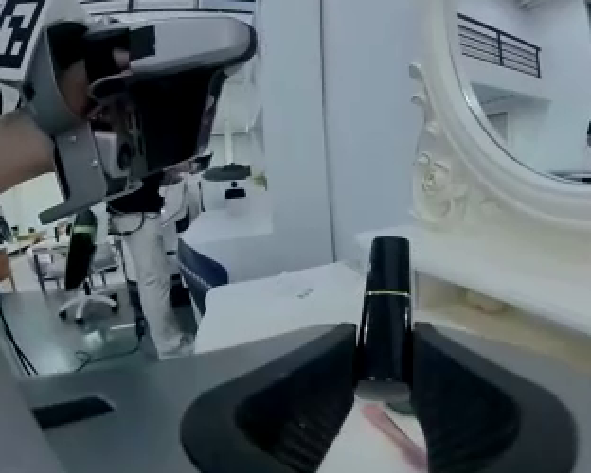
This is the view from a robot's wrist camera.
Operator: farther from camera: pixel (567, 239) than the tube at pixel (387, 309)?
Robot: yes
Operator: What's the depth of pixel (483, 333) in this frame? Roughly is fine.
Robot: approximately 0.31 metres
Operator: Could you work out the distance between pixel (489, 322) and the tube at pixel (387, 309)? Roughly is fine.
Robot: approximately 0.33 metres
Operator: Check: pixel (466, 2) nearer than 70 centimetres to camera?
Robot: yes
